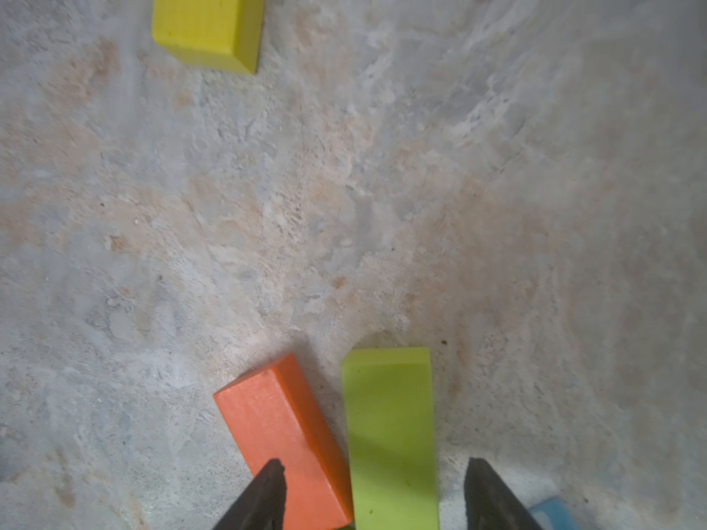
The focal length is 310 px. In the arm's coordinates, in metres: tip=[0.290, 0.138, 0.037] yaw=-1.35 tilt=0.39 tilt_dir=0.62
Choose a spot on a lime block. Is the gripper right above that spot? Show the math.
Lime block: at (388, 443)
Where the gripper would land: (382, 447)
Error right in the picture ≈ 0.002 m
Error up in the picture ≈ 0.002 m
Picture right, in the arm's axes = (cos(yaw), sin(yaw)) = (cos(-1.35), sin(-1.35)) = (0.219, -0.976)
Picture up, in the arm's axes = (-sin(yaw), cos(yaw)) = (0.976, 0.219)
Move = error right * picture right + error up * picture up = 0.002 * (0.219, -0.976) + 0.002 * (0.976, 0.219) = (0.002, -0.002) m
New position = tip + move = (0.290, 0.138) + (0.002, -0.002) = (0.292, 0.136) m
Length of the move = sqrt(0.002^2 + (-0.002)^2) = 0.003 m
Lined up (within 0.02 m)? 0.003 < 0.02, so yes
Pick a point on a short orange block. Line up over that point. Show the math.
Short orange block: at (285, 448)
Where the gripper would land: (382, 447)
Error right in the picture ≈ -0.036 m
Error up in the picture ≈ -0.004 m
Picture right, in the arm's axes = (cos(yaw), sin(yaw)) = (cos(-1.35), sin(-1.35)) = (0.219, -0.976)
Picture up, in the arm's axes = (-sin(yaw), cos(yaw)) = (0.976, 0.219)
Move = error right * picture right + error up * picture up = -0.036 * (0.219, -0.976) + (-0.004) * (0.976, 0.219) = (-0.012, 0.034) m
New position = tip + move = (0.290, 0.138) + (-0.012, 0.034) = (0.278, 0.172) m
Length of the move = sqrt((-0.012)^2 + 0.034^2) = 0.036 m
Lined up to begin with (within 0.02 m)? 0.036 >= 0.02, so no
